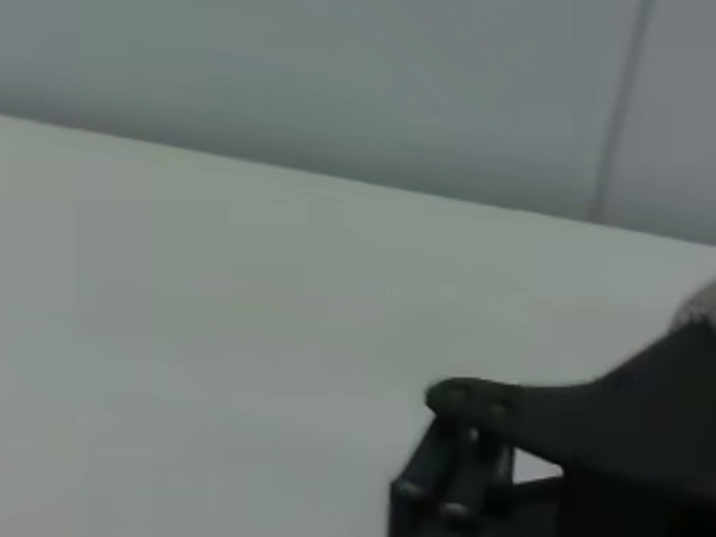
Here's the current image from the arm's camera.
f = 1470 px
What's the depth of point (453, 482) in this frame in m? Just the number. 0.318
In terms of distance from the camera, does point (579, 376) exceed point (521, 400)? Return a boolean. true
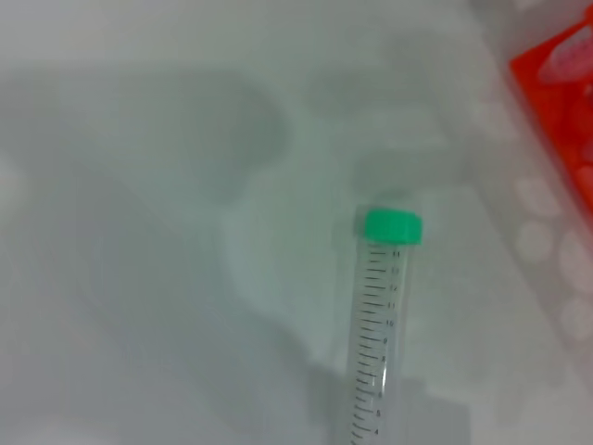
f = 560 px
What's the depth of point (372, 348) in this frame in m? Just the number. 0.224
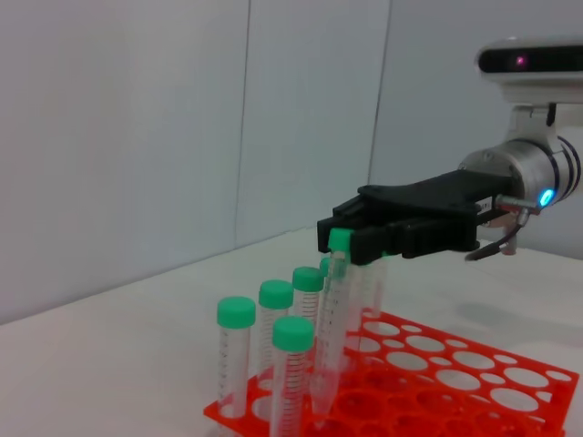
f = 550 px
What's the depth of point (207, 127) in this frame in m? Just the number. 0.655
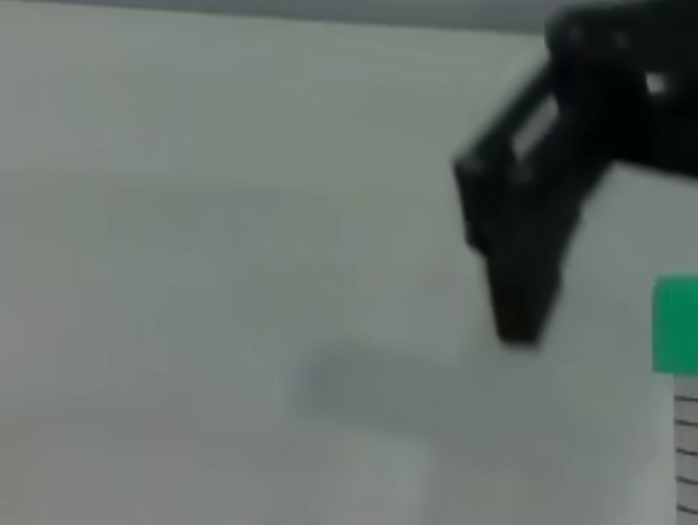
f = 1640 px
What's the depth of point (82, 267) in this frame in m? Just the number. 0.571
